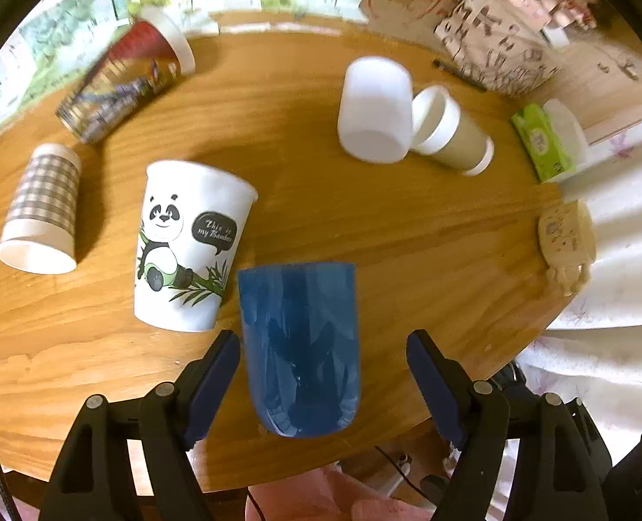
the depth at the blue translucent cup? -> 129 mm.
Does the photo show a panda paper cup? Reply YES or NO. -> YES.
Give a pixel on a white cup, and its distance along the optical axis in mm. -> (374, 112), 180 mm
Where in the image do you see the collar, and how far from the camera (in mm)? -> The camera can't see the collar from here.
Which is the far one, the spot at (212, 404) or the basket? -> I don't see any basket in this image.
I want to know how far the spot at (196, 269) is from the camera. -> 123 mm.
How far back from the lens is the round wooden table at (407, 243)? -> 225 mm.
